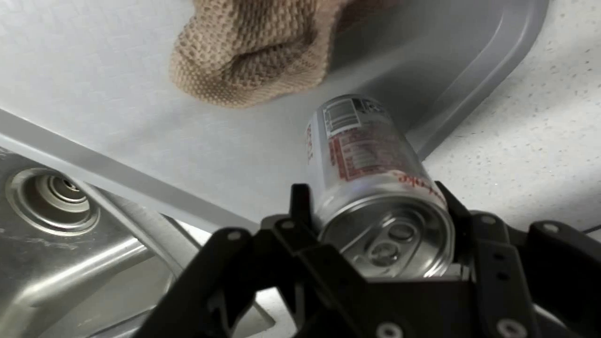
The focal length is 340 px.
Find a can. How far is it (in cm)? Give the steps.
Position in the image: (363, 146)
Edge pixels: (318, 230), (421, 163)
Size in the image = sqrt((421 - 318)^2 + (230 - 163)^2) = 123 px
Actual size ≈ 5.3 cm
Distance = focal length * actual size / size in the image = 340 * 5.3 / 123 = 14.7 cm
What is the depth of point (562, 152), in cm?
29.9
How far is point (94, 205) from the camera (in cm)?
49.5
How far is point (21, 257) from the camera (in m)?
0.52
